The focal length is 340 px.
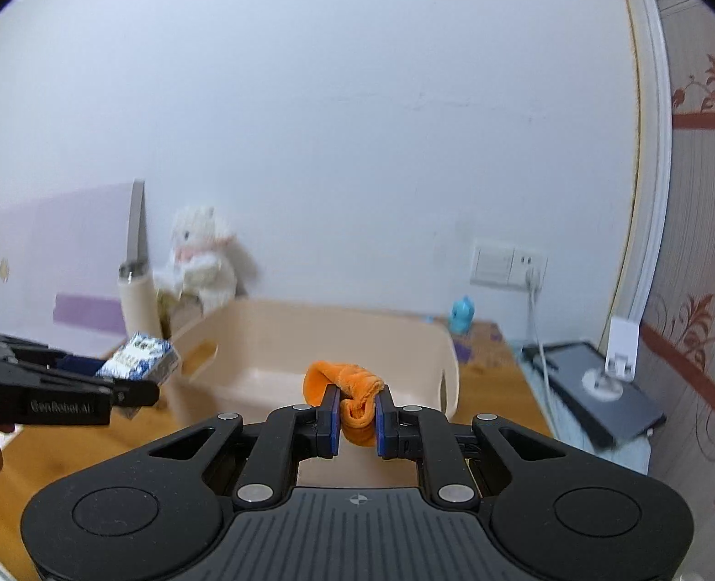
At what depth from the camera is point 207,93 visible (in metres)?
0.62

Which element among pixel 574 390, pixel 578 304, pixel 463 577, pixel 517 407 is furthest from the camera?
pixel 578 304

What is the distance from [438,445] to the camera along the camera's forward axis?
7.4 cm

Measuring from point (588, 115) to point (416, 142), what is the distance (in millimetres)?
407

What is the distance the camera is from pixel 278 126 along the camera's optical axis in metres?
0.64

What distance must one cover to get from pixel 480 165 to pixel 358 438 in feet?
2.12

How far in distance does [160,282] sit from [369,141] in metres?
0.49

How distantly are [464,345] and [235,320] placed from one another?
0.41 metres

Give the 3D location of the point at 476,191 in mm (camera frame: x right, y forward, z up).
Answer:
(241, 650, 205)

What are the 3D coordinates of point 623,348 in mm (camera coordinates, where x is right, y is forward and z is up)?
(492, 485, -96)

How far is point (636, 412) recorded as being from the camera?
0.46m

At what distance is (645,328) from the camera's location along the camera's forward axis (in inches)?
23.75

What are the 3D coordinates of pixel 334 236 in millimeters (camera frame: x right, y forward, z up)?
(-48, 714, 114)

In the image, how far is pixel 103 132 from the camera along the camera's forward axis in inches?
26.07

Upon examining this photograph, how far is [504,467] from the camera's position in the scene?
6.3 centimetres

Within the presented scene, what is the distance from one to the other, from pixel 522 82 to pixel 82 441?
3.176 ft

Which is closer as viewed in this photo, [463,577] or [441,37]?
[463,577]

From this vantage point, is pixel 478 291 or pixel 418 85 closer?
pixel 418 85

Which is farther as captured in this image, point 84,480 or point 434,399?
point 434,399

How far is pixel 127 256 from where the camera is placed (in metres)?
0.69

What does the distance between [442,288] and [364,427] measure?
0.64 m

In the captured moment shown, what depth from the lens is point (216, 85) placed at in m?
0.62

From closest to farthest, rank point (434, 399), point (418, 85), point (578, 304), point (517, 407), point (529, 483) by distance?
point (529, 483) → point (434, 399) → point (517, 407) → point (418, 85) → point (578, 304)
